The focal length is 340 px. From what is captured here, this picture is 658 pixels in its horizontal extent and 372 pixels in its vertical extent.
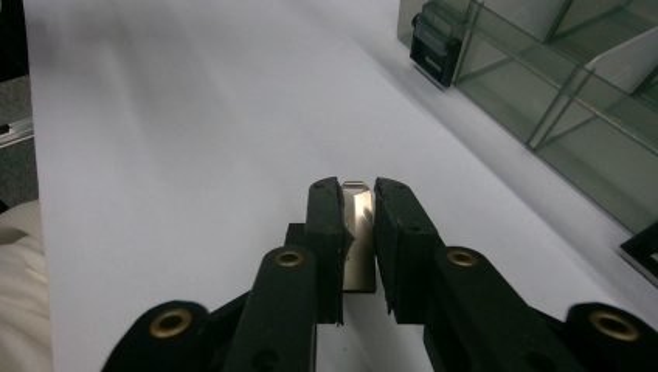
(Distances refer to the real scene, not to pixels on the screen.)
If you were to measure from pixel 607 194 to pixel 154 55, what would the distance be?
223mm

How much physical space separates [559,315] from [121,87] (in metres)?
0.212

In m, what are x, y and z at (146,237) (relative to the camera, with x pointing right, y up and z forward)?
(-0.068, -0.020, 0.125)

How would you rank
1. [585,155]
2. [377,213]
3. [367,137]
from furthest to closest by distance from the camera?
[367,137], [585,155], [377,213]

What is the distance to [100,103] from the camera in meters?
0.169

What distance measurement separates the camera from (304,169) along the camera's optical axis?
5.48 inches

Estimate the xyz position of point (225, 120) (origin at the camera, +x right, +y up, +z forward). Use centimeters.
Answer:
(-4.8, 3.1, 15.7)

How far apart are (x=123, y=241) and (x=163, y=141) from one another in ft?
0.160

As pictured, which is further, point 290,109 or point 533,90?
point 290,109

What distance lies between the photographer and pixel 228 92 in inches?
6.63

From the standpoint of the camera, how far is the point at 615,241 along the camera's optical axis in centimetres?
11.6

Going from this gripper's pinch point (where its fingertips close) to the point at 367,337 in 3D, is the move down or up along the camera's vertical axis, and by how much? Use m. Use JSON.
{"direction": "down", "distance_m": 0.040}

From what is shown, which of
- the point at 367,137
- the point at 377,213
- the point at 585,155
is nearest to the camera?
the point at 377,213

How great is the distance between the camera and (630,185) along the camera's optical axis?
10.7 cm

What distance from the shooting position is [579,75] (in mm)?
106

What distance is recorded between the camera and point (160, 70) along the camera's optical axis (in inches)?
7.12

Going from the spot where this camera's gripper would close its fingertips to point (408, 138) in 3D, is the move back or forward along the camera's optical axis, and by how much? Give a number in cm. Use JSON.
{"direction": "forward", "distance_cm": 3.4}

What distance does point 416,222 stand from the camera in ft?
0.245

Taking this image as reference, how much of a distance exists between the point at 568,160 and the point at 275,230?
4.39 inches

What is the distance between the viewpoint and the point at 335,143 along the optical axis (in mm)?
146

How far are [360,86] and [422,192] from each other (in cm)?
6.7

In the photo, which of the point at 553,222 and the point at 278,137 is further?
the point at 278,137

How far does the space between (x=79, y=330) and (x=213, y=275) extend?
44 mm

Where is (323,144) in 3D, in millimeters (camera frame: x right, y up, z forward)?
(-2, 17, 146)

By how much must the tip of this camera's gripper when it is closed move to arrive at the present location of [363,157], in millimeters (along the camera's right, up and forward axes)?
(6, 18, 29)

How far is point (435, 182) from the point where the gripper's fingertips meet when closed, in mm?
40

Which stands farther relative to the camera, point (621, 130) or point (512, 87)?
point (512, 87)
